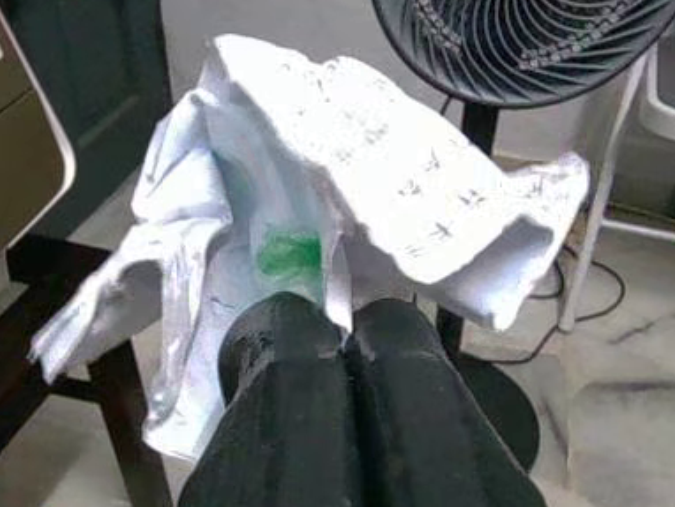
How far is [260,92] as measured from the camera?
11.4 centimetres

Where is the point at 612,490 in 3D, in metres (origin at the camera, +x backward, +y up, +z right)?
(-0.975, -0.317, 0.364)

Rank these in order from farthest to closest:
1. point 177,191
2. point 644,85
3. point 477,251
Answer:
1. point 644,85
2. point 177,191
3. point 477,251

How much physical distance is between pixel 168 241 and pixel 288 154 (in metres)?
0.023

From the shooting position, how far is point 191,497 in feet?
0.212

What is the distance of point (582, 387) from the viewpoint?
1116 millimetres

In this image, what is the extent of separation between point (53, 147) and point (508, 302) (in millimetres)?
543

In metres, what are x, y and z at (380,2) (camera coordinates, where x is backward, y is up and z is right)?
(-0.631, 0.212, 0.035)

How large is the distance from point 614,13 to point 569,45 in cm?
3.8

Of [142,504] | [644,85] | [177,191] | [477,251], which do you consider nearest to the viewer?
[477,251]

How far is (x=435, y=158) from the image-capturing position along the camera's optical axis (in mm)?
108

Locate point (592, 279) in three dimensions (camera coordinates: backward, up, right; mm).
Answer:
(-1321, -50, 450)

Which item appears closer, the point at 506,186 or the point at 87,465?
the point at 506,186

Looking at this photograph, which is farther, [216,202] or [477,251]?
[216,202]

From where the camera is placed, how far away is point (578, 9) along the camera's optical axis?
0.608 meters

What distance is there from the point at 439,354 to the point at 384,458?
0.025 meters

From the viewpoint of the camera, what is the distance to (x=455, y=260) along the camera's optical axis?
95mm

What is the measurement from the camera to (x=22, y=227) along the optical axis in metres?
0.532

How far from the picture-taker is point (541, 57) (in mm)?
630

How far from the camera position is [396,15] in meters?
0.635

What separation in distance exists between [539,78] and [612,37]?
0.061 meters

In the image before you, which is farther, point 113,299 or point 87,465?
point 87,465
